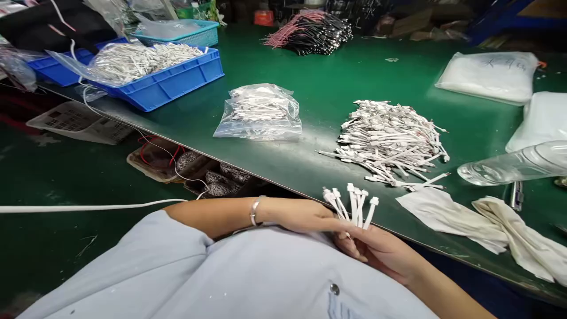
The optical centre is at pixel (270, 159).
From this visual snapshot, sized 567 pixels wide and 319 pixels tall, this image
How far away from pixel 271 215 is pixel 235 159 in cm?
96.4

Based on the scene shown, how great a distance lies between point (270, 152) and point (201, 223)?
36.58 inches

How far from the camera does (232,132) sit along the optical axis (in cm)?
36.7

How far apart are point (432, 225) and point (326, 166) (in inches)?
38.44

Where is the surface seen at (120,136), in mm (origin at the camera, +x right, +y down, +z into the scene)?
(-1484, -296, 1386)

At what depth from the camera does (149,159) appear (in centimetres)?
100.9

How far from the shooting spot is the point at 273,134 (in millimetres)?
364

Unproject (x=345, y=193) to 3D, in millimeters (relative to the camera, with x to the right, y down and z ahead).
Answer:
(807, 492, 1495)

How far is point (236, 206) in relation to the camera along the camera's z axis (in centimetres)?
20.9

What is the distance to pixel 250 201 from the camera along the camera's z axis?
0.216 metres

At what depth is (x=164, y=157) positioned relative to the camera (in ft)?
3.380

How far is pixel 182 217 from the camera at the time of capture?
0.213 meters

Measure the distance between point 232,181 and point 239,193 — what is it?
125 mm

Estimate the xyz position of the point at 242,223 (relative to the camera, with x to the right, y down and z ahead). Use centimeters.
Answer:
(-4.0, 12.6, 20.6)

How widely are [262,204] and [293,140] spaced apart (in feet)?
0.776

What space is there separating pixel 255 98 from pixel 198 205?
0.415 metres

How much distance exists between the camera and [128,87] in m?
0.361

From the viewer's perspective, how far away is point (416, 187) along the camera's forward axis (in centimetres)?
27.3
